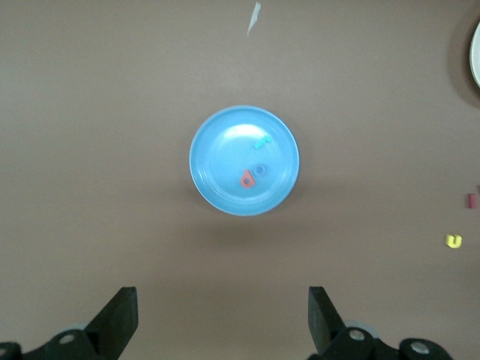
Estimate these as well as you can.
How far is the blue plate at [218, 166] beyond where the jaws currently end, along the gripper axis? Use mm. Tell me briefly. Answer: 388 mm forward.
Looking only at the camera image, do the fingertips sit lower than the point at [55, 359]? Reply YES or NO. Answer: NO.
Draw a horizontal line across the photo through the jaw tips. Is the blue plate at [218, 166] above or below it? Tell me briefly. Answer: In the photo, the blue plate at [218, 166] is above the jaw tips.
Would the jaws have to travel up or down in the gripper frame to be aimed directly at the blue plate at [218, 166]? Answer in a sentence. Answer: Move up.
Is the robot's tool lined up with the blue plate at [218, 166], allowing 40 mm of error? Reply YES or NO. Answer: NO
